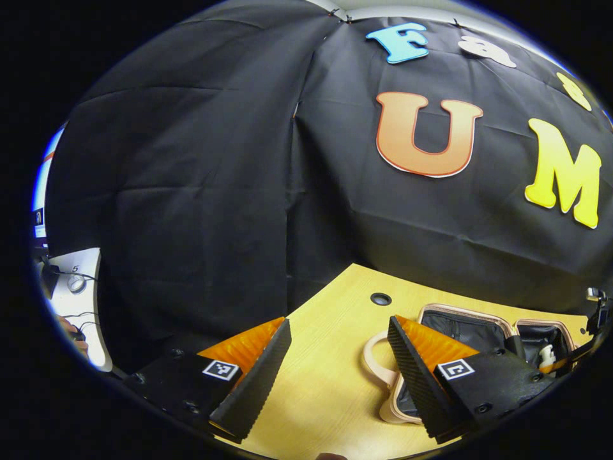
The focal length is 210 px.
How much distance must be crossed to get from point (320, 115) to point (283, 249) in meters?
0.48

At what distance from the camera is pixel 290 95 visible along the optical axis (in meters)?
0.52

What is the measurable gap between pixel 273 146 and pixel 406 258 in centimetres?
52.3

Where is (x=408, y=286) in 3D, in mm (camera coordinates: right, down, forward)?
(268, 174, 470)

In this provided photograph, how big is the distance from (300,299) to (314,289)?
0.226 feet

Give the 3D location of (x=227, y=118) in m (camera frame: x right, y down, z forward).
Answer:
(-0.243, -0.350, 0.462)

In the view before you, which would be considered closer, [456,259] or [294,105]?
[456,259]

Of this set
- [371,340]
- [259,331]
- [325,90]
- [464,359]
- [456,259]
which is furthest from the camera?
[325,90]

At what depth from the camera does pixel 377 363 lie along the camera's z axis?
21.9cm

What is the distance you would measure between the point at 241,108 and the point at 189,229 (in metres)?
0.41

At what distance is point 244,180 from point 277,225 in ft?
0.57

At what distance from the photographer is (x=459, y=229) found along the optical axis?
39.9 centimetres

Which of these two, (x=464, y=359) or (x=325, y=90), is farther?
(x=325, y=90)

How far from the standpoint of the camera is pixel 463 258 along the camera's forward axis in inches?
15.91

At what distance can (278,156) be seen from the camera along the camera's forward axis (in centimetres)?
55.1

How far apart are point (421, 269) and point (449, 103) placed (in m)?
0.55

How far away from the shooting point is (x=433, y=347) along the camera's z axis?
78 millimetres

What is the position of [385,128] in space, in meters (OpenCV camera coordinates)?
(0.206, -0.323, 0.465)

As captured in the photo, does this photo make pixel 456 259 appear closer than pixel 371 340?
No

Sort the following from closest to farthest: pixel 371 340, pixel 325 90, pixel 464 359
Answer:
pixel 464 359
pixel 371 340
pixel 325 90

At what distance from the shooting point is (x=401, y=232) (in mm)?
490

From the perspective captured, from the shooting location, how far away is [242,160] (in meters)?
0.52

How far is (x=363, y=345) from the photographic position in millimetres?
279
